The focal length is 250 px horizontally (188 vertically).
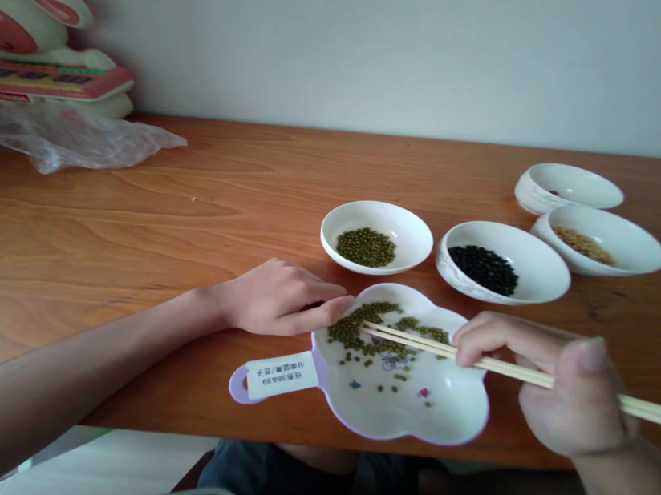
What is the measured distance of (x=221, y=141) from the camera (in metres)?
0.417

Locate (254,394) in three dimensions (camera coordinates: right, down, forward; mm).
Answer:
(-55, 136, 181)

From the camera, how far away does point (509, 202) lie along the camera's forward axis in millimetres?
420

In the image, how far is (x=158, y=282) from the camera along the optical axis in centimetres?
25.7

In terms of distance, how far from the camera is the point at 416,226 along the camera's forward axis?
28.6 cm

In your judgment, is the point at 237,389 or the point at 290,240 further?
the point at 290,240

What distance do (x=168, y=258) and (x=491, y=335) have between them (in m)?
0.309

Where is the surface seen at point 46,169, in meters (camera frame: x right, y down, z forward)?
(-0.406, -0.148, 0.311)

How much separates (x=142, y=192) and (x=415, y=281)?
1.308 feet

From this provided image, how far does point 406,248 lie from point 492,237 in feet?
0.352

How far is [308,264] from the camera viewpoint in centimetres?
29.7

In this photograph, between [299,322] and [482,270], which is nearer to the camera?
[299,322]

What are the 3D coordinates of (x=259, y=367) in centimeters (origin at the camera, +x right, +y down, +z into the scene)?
(-5.4, 11.8, 19.1)

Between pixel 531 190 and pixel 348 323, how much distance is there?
0.341 meters

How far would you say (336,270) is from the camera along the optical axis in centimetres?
30.3

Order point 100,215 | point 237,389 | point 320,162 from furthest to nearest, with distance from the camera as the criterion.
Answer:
point 320,162 > point 100,215 > point 237,389

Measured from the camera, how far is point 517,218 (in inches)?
15.88

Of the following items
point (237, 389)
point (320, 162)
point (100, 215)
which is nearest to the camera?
point (237, 389)

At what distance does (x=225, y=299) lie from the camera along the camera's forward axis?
0.698 ft

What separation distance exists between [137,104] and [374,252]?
0.597 metres

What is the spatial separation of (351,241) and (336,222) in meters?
0.041

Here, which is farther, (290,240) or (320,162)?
(320,162)

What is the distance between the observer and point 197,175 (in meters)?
0.363
